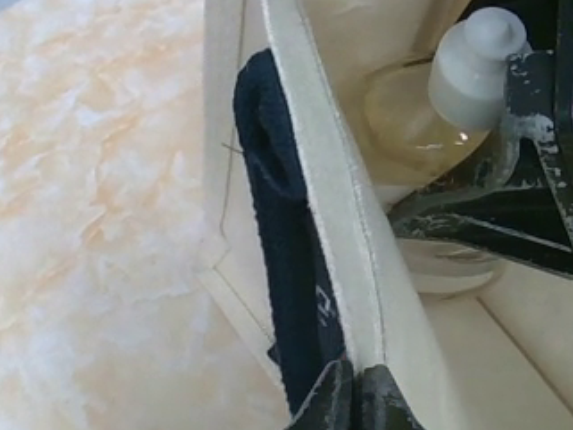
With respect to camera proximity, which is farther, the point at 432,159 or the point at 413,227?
the point at 413,227

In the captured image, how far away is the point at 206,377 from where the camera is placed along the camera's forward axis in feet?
1.25

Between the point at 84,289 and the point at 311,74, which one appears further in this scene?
the point at 84,289

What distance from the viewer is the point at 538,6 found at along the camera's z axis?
0.23 meters

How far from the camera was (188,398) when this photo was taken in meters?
0.38

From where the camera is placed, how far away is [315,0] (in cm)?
21.5

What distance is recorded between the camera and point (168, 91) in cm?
46.1

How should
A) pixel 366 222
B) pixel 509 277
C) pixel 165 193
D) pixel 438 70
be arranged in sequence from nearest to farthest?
pixel 366 222 < pixel 438 70 < pixel 509 277 < pixel 165 193

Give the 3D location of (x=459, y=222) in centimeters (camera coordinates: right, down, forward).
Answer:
(6.1, 0.3, 24.2)

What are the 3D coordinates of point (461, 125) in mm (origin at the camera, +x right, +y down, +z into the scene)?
(56, -28, 221)

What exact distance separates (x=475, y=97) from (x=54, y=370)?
0.912 ft

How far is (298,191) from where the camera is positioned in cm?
15.8

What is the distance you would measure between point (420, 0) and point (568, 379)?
217 millimetres

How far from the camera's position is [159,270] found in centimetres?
40.8

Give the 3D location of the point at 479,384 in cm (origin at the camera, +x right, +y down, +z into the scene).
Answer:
(10.1, 8.9, 35.2)

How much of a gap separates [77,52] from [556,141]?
377 mm

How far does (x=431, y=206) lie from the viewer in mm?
242

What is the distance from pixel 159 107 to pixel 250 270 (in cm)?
13.0

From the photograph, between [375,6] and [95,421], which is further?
[95,421]

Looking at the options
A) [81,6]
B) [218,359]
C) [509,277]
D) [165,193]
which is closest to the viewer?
[509,277]

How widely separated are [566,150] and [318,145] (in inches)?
2.39

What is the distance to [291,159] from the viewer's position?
159mm
